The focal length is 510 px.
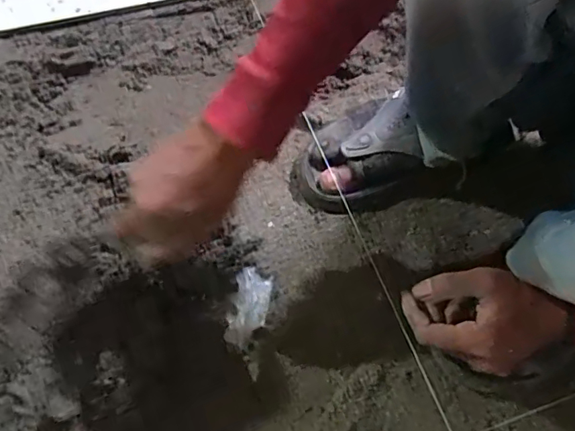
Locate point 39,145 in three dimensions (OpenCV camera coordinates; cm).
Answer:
(-27.3, -7.7, 56.9)

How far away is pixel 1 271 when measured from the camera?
1.658ft

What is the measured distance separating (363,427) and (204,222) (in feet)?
0.80

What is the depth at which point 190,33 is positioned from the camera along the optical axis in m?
0.66

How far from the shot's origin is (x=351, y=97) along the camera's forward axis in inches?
25.69

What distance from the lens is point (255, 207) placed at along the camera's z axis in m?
0.58

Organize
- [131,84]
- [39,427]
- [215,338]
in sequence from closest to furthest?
[39,427], [215,338], [131,84]

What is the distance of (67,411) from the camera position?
0.43 meters

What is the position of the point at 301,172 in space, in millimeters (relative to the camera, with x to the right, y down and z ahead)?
(17, -50, 584)

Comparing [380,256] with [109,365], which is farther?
[380,256]

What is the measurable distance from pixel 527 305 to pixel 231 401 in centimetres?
28.4

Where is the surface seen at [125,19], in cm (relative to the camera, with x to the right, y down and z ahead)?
(-20.7, -25.2, 65.5)

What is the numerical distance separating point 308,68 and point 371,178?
20.6 cm

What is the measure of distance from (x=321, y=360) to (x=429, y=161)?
0.24 meters

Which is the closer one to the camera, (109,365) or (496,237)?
(109,365)

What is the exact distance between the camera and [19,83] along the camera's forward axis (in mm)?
614

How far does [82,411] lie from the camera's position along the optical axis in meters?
0.44

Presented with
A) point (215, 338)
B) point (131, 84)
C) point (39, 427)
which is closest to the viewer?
point (39, 427)

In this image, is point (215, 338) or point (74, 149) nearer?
point (215, 338)

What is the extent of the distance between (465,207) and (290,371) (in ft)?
0.90

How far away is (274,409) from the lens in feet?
1.62

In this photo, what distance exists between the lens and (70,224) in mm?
530

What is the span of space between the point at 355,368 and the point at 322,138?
0.25 m
